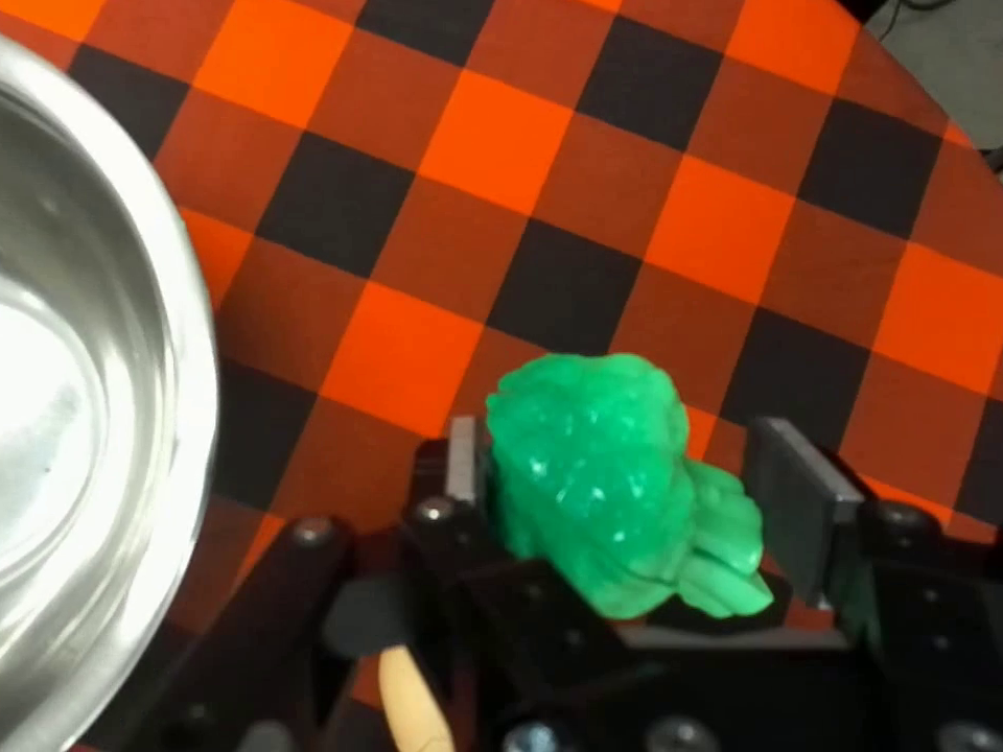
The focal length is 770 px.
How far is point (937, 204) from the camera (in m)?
0.265
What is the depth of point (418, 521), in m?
0.121
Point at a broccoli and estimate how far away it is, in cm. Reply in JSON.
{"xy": [591, 470], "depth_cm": 13.5}
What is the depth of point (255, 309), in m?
0.250
